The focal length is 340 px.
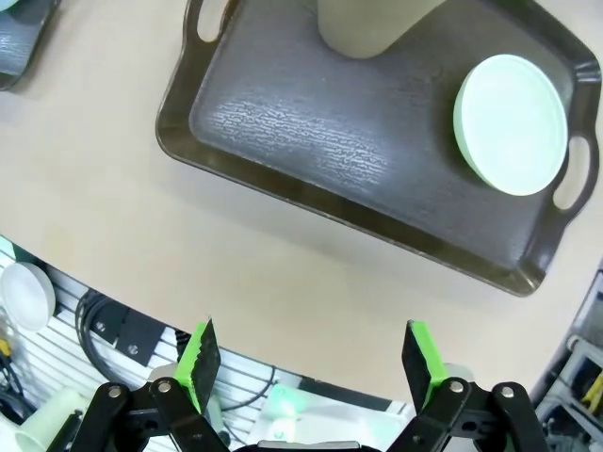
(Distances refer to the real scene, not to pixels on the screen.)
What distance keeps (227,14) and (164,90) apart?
0.287 ft

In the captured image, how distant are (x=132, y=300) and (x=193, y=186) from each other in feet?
0.43

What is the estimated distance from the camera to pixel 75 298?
0.45 m

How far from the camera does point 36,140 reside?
0.884 ft

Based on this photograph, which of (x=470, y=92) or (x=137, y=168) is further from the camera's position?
(x=137, y=168)

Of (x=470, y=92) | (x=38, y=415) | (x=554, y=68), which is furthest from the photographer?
(x=38, y=415)

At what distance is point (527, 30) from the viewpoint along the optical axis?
25.4 centimetres

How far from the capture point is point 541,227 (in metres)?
0.30

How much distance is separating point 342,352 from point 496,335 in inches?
6.96

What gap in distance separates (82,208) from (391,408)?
0.53 meters

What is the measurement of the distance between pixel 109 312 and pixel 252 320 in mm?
279

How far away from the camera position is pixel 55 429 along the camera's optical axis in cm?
38.3

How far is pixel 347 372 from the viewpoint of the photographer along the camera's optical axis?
12.94 inches

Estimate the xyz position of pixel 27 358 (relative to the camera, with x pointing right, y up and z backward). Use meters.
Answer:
(-0.544, -0.249, -0.484)

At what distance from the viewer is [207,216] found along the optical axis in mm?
292

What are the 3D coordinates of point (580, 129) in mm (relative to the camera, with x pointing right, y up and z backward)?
(299, 111, -268)

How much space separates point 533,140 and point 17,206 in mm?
511

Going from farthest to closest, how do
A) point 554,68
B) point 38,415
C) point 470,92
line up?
1. point 38,415
2. point 554,68
3. point 470,92

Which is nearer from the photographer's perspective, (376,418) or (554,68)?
(554,68)

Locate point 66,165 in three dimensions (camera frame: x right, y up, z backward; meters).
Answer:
(-0.233, 0.066, -0.277)

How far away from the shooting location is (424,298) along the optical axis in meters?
0.31

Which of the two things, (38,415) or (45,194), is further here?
(38,415)

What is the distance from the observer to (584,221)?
30.5 cm
